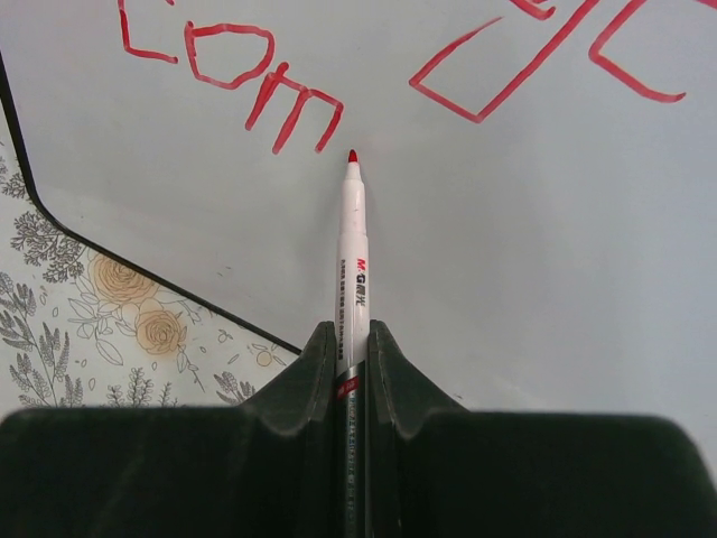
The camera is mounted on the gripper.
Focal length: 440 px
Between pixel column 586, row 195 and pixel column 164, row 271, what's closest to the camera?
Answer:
Pixel column 586, row 195
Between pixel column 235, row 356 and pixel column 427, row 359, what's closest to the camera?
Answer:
Pixel column 427, row 359
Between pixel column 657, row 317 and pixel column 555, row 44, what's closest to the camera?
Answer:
Pixel column 555, row 44
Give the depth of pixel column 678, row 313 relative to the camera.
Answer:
165 mm
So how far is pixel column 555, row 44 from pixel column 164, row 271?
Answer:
228 mm
